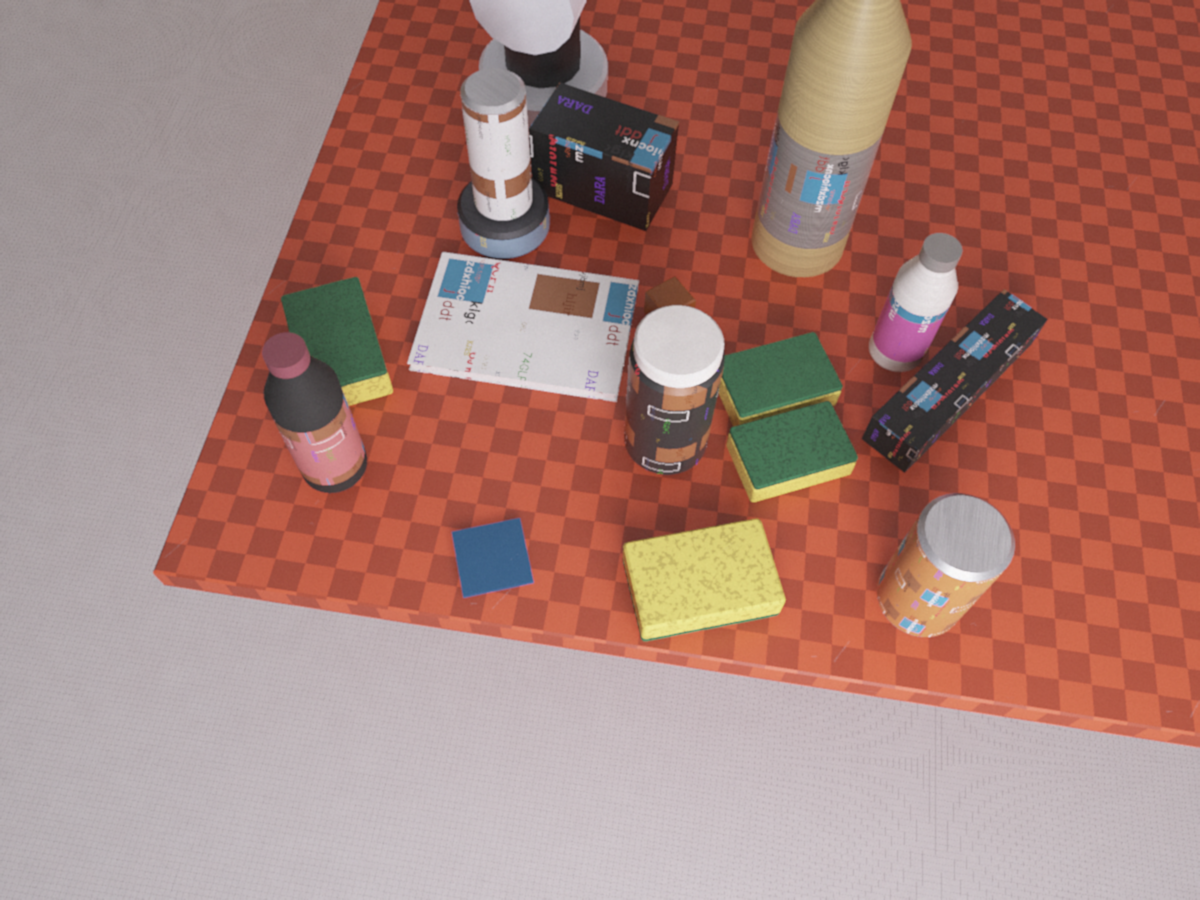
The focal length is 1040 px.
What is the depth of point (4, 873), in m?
1.447
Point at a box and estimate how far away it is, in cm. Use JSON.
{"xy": [603, 155], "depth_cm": 92.9}
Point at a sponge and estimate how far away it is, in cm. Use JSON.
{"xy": [340, 336], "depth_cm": 88.3}
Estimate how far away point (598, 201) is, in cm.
98.3
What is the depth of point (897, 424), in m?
0.844
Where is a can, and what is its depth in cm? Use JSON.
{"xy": [497, 142], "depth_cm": 86.1}
